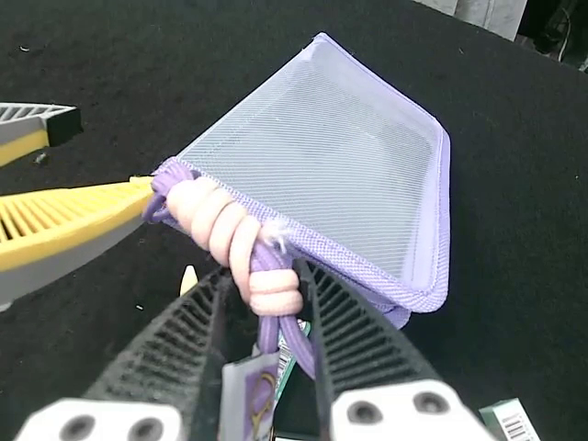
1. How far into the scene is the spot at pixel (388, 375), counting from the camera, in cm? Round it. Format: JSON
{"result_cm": 9}
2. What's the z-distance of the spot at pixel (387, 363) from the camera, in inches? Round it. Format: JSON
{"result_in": 4}
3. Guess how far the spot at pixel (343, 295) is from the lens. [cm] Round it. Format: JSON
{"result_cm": 12}
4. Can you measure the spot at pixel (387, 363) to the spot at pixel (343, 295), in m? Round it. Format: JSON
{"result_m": 0.03}
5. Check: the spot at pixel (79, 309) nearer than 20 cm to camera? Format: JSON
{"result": false}
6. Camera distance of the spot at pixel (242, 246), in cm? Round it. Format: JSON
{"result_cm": 12}
